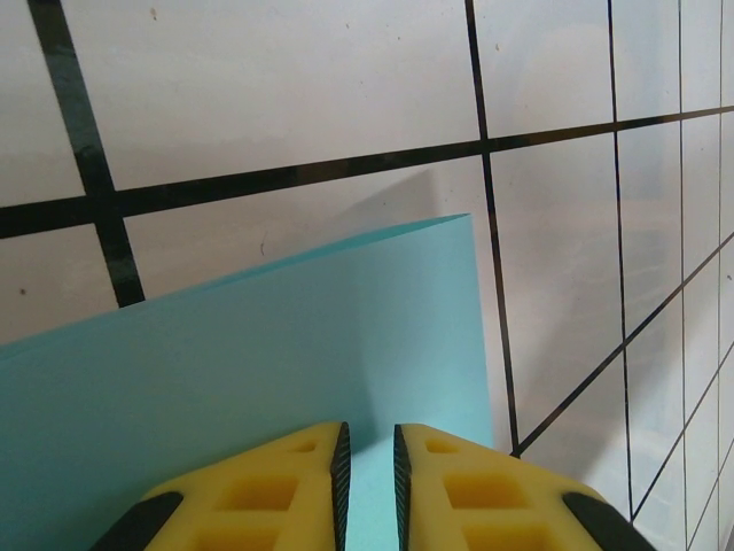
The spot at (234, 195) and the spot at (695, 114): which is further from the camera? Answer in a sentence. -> Seen from the camera, of the spot at (234, 195) and the spot at (695, 114) the further one is the spot at (695, 114).
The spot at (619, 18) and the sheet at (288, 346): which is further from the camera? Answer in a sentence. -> Seen from the camera, of the spot at (619, 18) and the sheet at (288, 346) the further one is the spot at (619, 18).
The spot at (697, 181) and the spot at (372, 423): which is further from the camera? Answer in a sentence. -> Seen from the camera, of the spot at (697, 181) and the spot at (372, 423) the further one is the spot at (697, 181).
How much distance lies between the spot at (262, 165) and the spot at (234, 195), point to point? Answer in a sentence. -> The vector from the spot at (262, 165) to the spot at (234, 195) has a length of 8 millimetres.
